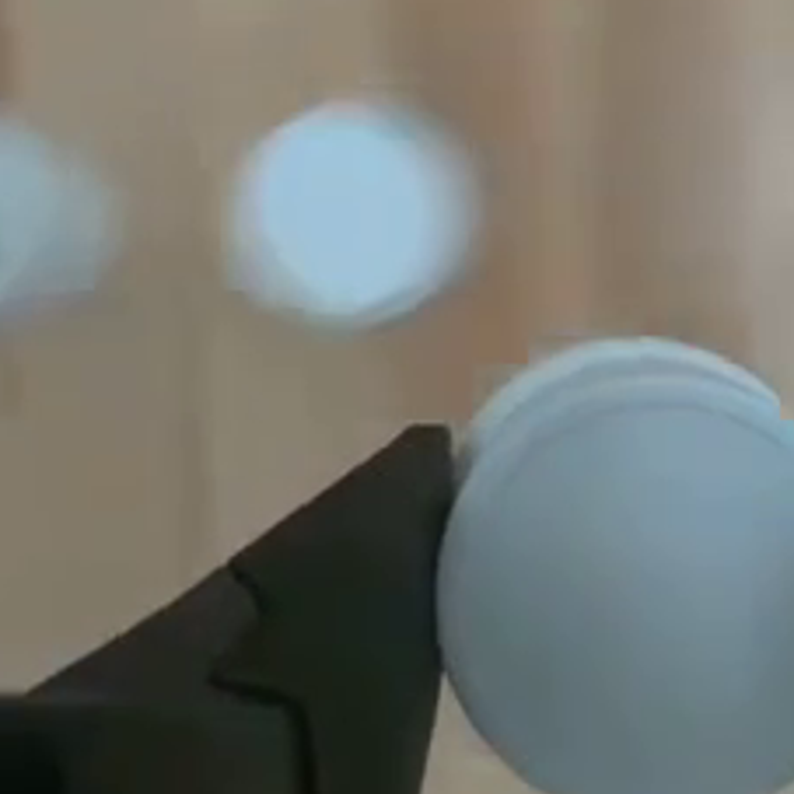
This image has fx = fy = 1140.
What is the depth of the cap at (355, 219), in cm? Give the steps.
Physical size ≈ 3.8 cm
Opposite edges: (355, 103), (355, 323)
Apparent size = 323 - 103 = 220 px
Distance from the camera = focal length × physical size / apparent size = 1140 × 3.8 / 220 = 19.7 cm
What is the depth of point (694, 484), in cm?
8.8
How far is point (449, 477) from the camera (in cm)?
9.4
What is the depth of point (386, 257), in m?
0.195
